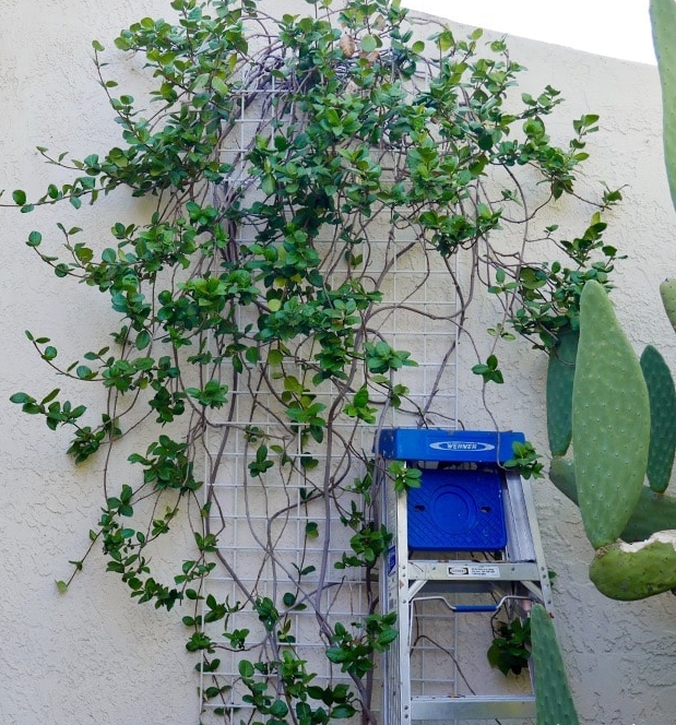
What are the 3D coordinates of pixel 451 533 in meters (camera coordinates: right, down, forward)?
(0.36, 0.54, 2.87)

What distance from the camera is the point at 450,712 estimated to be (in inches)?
103

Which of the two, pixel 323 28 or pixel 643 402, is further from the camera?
pixel 323 28

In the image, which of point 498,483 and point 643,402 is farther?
point 498,483

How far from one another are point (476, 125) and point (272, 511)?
1544 mm

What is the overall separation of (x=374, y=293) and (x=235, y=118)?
917 millimetres

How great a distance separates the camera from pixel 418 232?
11.2 ft

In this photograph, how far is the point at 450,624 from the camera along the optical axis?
123 inches

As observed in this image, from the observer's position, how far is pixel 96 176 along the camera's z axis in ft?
11.4

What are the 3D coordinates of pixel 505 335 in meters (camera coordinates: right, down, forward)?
(0.57, -0.09, 3.14)

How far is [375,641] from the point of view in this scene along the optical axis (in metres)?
2.75

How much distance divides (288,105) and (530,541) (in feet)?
5.85

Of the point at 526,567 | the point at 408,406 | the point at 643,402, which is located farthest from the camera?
the point at 408,406

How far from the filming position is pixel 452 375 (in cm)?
332

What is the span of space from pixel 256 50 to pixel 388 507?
1.83 metres

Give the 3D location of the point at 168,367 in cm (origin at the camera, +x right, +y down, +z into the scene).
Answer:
(-59, 2, 318)

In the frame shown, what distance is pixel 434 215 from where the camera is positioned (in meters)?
3.04

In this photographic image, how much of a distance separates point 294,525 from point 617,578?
54.3 inches

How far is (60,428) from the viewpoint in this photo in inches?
131

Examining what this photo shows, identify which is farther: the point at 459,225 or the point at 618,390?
the point at 459,225

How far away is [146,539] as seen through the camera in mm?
3221

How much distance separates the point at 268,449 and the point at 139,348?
0.58m

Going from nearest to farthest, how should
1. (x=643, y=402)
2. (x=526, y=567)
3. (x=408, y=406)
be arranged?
(x=643, y=402)
(x=526, y=567)
(x=408, y=406)
